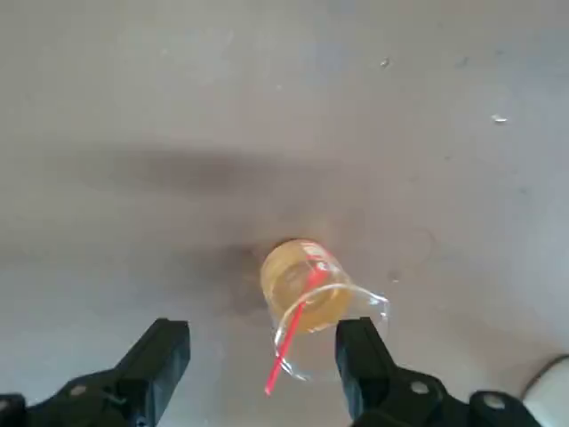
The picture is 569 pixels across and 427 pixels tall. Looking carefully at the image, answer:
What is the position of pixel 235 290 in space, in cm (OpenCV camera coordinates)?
(-4.7, 6.6, 31.0)

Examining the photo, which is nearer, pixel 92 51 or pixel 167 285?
pixel 92 51

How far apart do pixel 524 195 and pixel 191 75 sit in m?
0.334

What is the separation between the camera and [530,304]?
39.2 centimetres

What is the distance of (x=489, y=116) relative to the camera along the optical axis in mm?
310

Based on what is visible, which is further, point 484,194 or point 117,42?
point 484,194

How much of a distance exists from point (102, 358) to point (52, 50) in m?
0.250

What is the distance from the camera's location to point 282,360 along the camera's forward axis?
0.233 m

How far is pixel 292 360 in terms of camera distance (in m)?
0.247

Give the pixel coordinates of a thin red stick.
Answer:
[287,342]

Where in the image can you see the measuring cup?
[313, 303]

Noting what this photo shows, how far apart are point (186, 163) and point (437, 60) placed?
0.224 meters

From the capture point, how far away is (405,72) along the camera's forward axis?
282mm

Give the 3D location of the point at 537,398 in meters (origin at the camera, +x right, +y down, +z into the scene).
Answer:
(0.309, 0.223, 0.421)

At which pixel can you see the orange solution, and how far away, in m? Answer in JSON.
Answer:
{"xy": [302, 283], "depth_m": 0.237}

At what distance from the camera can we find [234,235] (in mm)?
294

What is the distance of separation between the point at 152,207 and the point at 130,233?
0.028 meters

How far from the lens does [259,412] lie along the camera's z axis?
0.359 m

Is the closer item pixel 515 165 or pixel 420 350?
pixel 515 165

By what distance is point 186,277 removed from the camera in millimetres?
297
